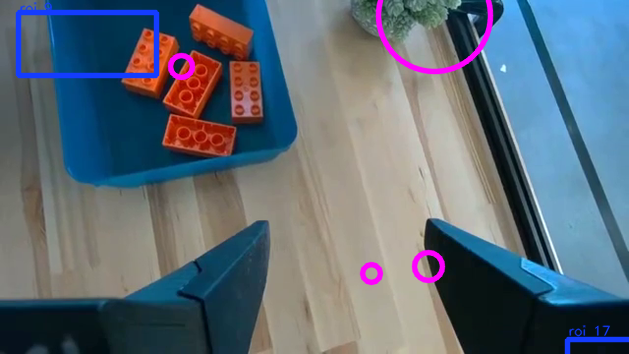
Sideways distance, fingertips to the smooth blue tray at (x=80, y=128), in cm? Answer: left by 21.8 cm
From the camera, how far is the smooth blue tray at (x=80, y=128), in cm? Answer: around 27.2 cm
